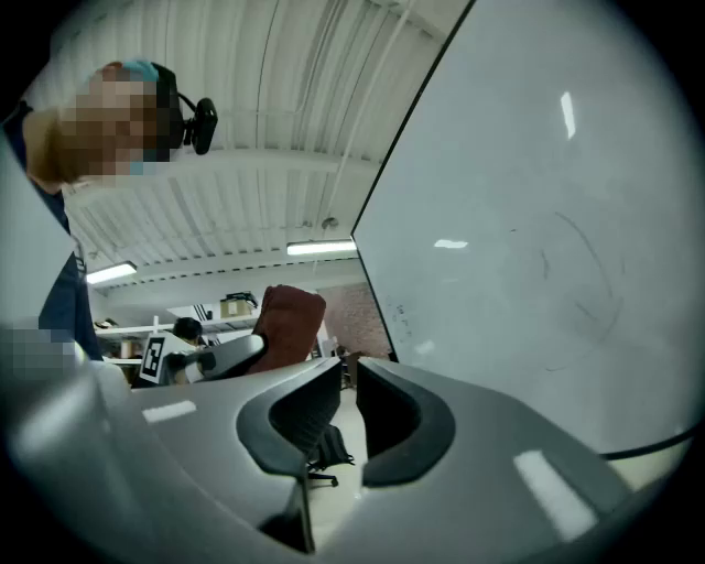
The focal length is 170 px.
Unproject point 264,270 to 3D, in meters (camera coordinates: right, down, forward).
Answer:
(-1.396, -0.120, 2.606)

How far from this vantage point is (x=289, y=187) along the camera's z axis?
1.624m

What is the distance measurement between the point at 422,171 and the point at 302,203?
1.768m

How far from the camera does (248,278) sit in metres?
2.485

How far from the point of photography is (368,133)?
1312mm

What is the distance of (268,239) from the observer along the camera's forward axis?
221.9 centimetres

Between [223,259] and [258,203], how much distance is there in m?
1.157

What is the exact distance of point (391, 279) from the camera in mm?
560

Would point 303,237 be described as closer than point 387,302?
No

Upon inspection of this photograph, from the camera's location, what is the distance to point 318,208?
200.4 centimetres

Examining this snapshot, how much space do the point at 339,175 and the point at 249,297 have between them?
193.4 centimetres

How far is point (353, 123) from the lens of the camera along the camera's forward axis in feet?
3.915

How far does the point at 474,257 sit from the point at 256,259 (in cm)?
268.1

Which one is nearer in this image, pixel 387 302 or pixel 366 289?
pixel 387 302

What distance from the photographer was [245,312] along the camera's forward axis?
191.7cm

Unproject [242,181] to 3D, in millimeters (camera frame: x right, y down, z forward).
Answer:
(-1059, -964, 1371)
